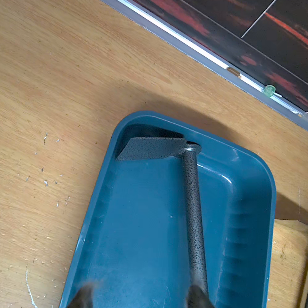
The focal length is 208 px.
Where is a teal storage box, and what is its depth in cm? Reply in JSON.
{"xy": [137, 231], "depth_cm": 31.4}
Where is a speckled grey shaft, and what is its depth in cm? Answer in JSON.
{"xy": [192, 215], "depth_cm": 29.6}
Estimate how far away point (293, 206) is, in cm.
40.0
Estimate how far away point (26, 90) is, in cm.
31.4
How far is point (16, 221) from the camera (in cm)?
28.1
